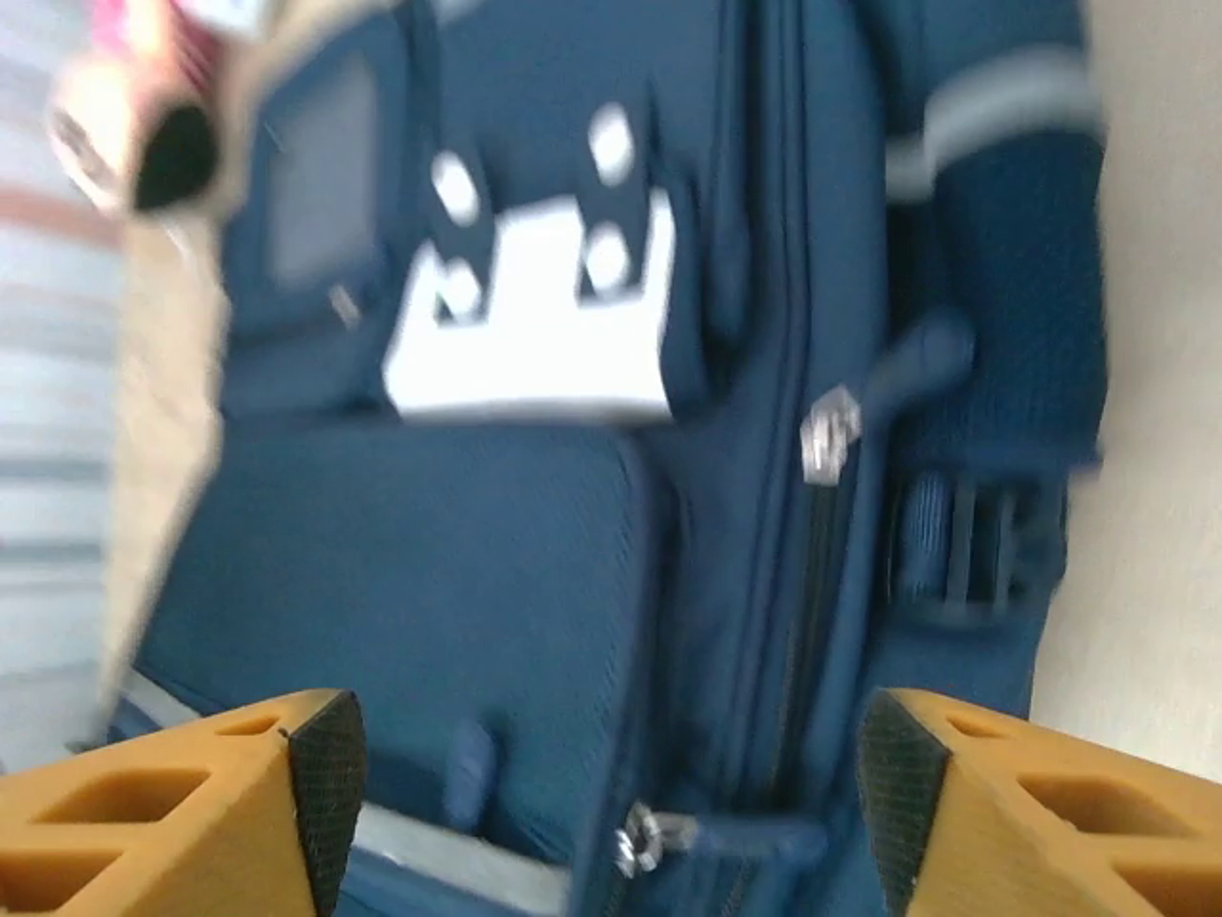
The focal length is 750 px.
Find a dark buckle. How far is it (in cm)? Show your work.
Position in the image: (978, 545)
Edge pixels: (971, 628), (980, 480)
Size in pixels = √((980 − 971)² + (628 − 480)²) = 148 px
Physical size ≈ 3.2 cm
Distance from the camera = focal length × physical size ÷ size in pixels = 750 × 3.2 ÷ 148 = 16.2 cm
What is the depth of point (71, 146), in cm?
47.8
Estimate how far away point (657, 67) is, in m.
0.202
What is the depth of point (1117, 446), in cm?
19.2
